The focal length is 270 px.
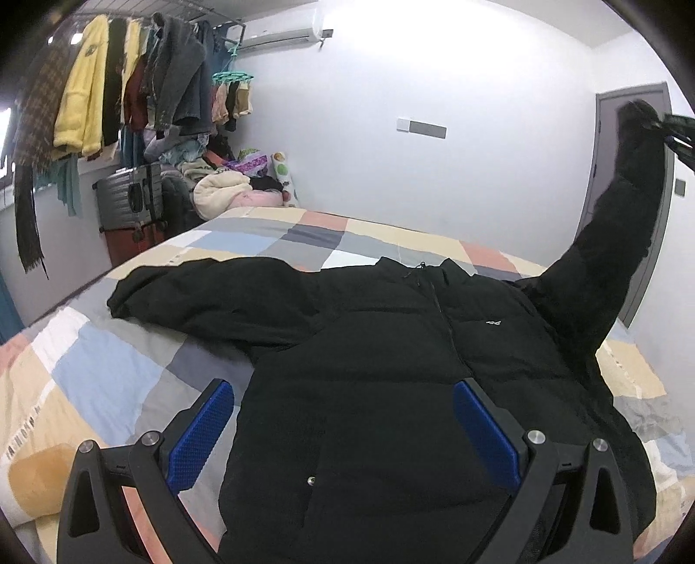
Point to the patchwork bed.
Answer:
[108,377]

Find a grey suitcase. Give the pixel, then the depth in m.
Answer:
(130, 200), 1.203 m

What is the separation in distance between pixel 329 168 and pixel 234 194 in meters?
0.721

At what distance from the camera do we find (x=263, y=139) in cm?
178.8

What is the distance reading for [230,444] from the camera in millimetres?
255

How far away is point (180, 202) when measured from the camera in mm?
1515

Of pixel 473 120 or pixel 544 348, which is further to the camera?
pixel 473 120

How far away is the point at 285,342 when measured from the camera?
36.0 cm

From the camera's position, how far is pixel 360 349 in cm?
36.5

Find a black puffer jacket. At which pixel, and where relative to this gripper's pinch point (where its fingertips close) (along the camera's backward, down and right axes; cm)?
(391,369), offset (-20.4, 5.0, 6.1)

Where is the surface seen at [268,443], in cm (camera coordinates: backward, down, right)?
(-23.2, 13.9, -7.5)

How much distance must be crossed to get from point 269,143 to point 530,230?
2.137m

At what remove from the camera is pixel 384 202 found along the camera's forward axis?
6.102 feet

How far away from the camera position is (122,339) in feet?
1.161

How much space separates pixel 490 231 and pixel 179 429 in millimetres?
2113

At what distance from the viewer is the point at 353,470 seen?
0.703 ft

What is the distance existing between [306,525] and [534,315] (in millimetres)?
558

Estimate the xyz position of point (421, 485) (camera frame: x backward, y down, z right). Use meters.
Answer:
(-0.197, 0.167, 0.072)

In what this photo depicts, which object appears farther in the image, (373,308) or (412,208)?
(412,208)

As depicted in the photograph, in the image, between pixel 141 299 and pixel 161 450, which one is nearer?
pixel 161 450
